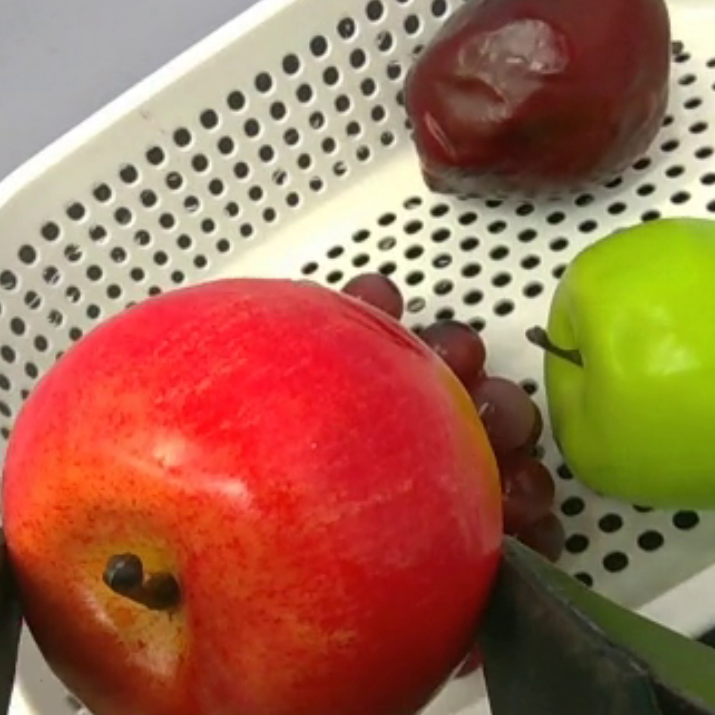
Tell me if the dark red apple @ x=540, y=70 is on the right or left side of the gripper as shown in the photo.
Right.
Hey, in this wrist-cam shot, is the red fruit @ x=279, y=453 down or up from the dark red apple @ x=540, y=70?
Down.
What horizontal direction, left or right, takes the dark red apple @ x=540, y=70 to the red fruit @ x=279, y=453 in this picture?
Left.
